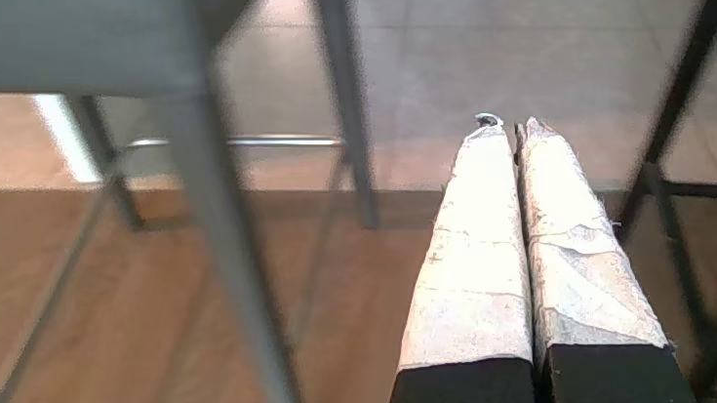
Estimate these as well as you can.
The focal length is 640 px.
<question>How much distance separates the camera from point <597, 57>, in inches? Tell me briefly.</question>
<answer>It's about 53.3in away.</answer>
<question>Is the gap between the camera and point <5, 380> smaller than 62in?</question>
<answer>yes</answer>
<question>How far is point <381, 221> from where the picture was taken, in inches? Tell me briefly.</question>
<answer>Looks like 41.4in.</answer>
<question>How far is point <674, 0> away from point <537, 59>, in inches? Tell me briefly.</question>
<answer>It comes to 19.0in.</answer>
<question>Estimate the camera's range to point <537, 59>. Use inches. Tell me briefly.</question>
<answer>The depth is 53.9in.</answer>
